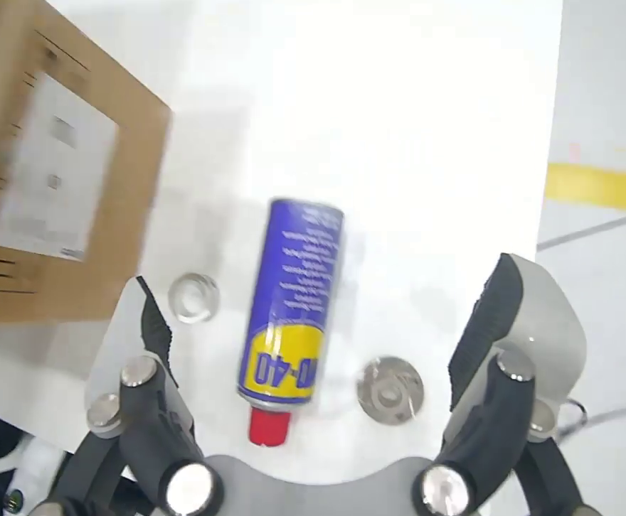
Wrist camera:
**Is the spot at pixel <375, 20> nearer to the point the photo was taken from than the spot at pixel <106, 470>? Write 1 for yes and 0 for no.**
0

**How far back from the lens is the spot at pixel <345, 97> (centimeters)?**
32.9

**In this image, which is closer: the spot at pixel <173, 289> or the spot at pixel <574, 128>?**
spot at pixel <173, 289>

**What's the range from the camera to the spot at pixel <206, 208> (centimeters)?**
35.7

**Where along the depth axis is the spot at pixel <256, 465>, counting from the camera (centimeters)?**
32.4

